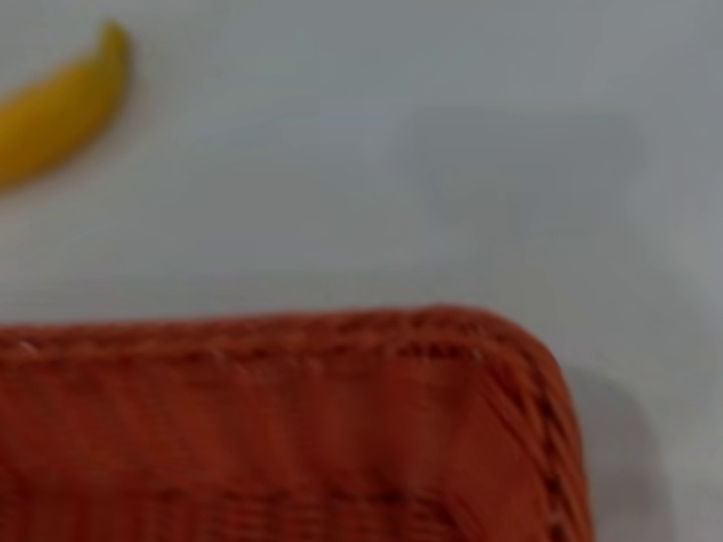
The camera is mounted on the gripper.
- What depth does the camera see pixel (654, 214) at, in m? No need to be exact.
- 0.36 m
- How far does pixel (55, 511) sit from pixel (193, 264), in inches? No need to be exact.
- 4 in
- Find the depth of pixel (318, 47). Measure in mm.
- 430 mm
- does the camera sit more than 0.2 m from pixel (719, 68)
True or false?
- true
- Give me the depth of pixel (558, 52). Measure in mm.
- 404 mm
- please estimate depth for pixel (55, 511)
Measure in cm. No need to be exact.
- 33 cm
